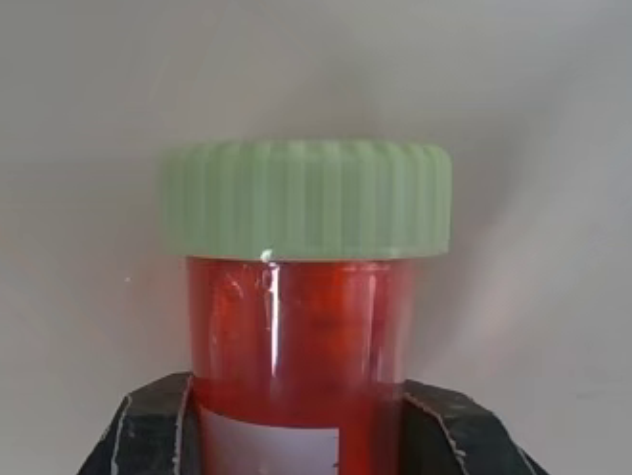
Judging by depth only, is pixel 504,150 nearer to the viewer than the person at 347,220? This photo doesn't show any person.
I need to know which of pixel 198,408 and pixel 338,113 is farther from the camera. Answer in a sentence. That would be pixel 338,113.
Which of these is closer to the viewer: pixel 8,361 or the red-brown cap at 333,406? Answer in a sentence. The camera can't see the red-brown cap from here.
